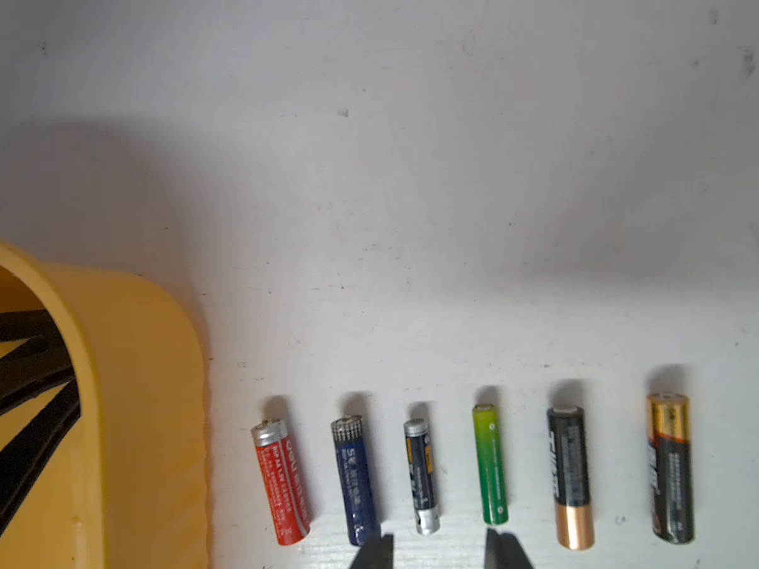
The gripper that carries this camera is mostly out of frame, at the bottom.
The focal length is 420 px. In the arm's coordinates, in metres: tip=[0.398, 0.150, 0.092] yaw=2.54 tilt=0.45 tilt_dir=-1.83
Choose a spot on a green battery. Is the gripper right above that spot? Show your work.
Green battery: pixel (494, 499)
Going straight down, the gripper lands at: (464, 441)
Gap right in the image ≈ 0.012 m
Gap up in the image ≈ -0.018 m
Image right, in the arm's axes = (cos(yaw), sin(yaw)) = (cos(2.54), sin(2.54)) = (-0.824, 0.566)
Image up, in the arm's axes = (-sin(yaw), cos(yaw)) = (-0.566, -0.824)
Move = gap right × image right + gap up × image up = 0.012 × (-0.824, 0.566) + (-0.018) × (-0.566, -0.824) = (0.000, 0.022) m
Target = tip + move = (0.398, 0.150) + (0.000, 0.022) = (0.398, 0.172) m
Length of the move = √(0.000² + 0.022²) = 0.022 m
Lined up (within 0.02 m)? 0.022 ≥ 0.02, so no
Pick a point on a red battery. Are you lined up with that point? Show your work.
Red battery: pixel (276, 449)
Going straight down, the gripper lands at: (464, 441)
Gap right in the image ≈ -0.076 m
Gap up in the image ≈ -0.005 m
Image right, in the arm's axes = (cos(yaw), sin(yaw)) = (cos(2.54), sin(2.54)) = (-0.824, 0.566)
Image up, in the arm's axes = (-sin(yaw), cos(yaw)) = (-0.566, -0.824)
Move = gap right × image right + gap up × image up = -0.076 × (-0.824, 0.566) + (-0.005) × (-0.566, -0.824) = (0.065, -0.039) m
Target = tip + move = (0.398, 0.150) + (0.065, -0.039) = (0.463, 0.111) m
Length of the move = √(0.065² + (-0.039)²) = 0.076 m
Lined up (within 0.02 m)? 0.076 ≥ 0.02, so no
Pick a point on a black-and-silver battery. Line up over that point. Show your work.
Black-and-silver battery: pixel (418, 447)
Going straight down, the gripper lands at: (464, 441)
Gap right in the image ≈ -0.017 m
Gap up in the image ≈ -0.001 m
Image right, in the arm's axes = (cos(yaw), sin(yaw)) = (cos(2.54), sin(2.54)) = (-0.824, 0.566)
Image up, in the arm's axes = (-sin(yaw), cos(yaw)) = (-0.566, -0.824)
Move = gap right × image right + gap up × image up = -0.017 × (-0.824, 0.566) + (-0.001) × (-0.566, -0.824) = (0.015, -0.009) m
Target = tip + move = (0.398, 0.150) + (0.015, -0.009) = (0.413, 0.141) m
Length of the move = √(0.015² + (-0.009)²) = 0.017 m
Lined up before moving (within 0.02 m)? 0.017 < 0.02, so yes
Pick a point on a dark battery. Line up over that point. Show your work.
Dark battery: pixel (670, 473)
Going straight down, the gripper lands at: (464, 441)
Gap right in the image ≈ 0.074 m
Gap up in the image ≈ -0.002 m
Image right, in the arm's axes = (cos(yaw), sin(yaw)) = (cos(2.54), sin(2.54)) = (-0.824, 0.566)
Image up, in the arm's axes = (-sin(yaw), cos(yaw)) = (-0.566, -0.824)
Move = gap right × image right + gap up × image up = 0.074 × (-0.824, 0.566) + (-0.002) × (-0.566, -0.824) = (-0.060, 0.044) m
Target = tip + move = (0.398, 0.150) + (-0.060, 0.044) = (0.338, 0.194) m
Length of the move = √((-0.060)² + 0.044²) = 0.074 m
Lined up before moving (within 0.02 m)? 0.074 ≥ 0.02, so no
